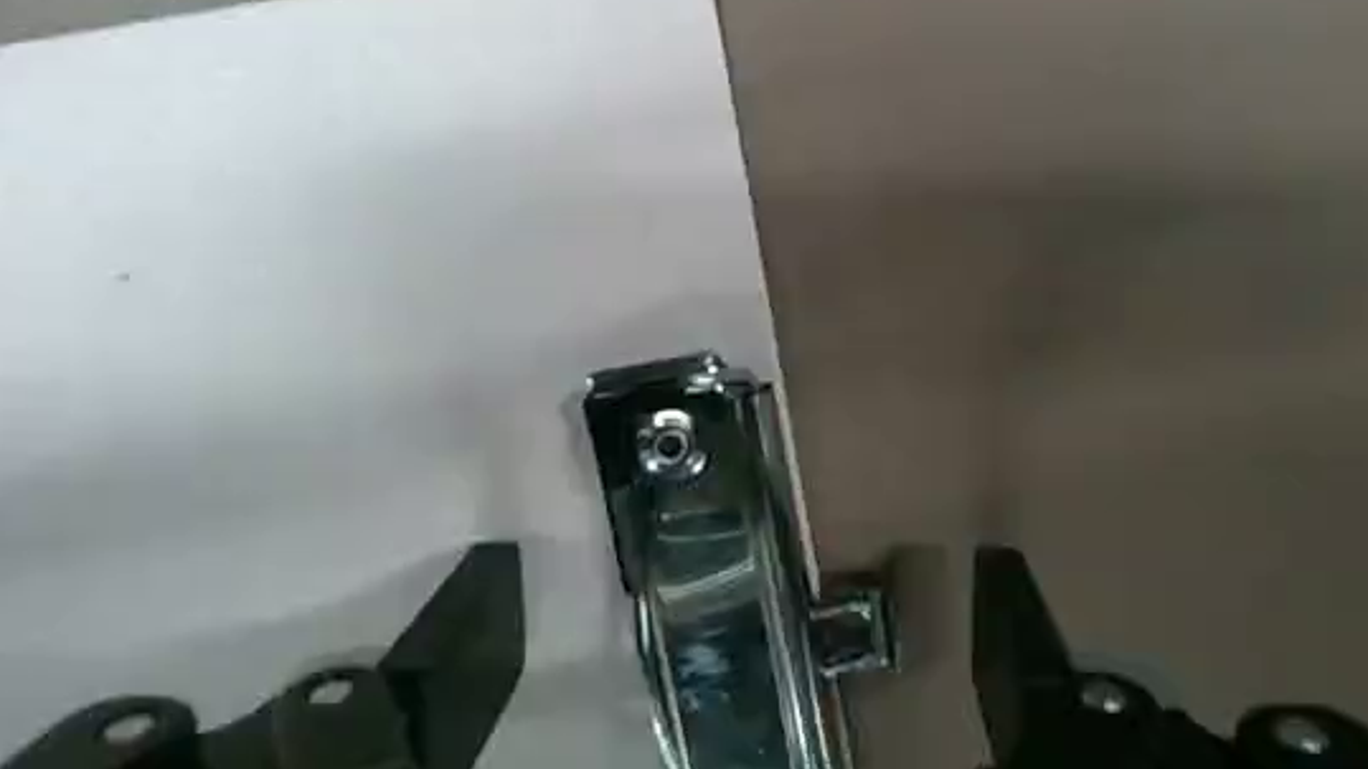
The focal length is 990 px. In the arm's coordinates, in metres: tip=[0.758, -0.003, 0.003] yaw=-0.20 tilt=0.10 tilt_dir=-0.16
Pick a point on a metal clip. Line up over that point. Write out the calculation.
Metal clip: at (724, 600)
Spot straight below the gripper: (751, 579)
Error right in the image ≈ -0.004 m
Error up in the image ≈ 0.001 m
Image right, in the arm's axes = (cos(yaw), sin(yaw)) = (cos(-0.20), sin(-0.20)) = (0.980, -0.199)
Image up, in the arm's axes = (-sin(yaw), cos(yaw)) = (0.199, 0.980)
Move = error right × image right + error up × image up = -0.004 × (0.980, -0.199) + 0.001 × (0.199, 0.980) = (-0.004, 0.002) m
Target = tip + move = (0.758, -0.003) + (-0.004, 0.002) = (0.754, -0.001) m
Length of the move = √((-0.004)² + 0.002²) = 0.004 m
Lined up to begin with (within 0.02 m)? 0.004 < 0.02, so yes
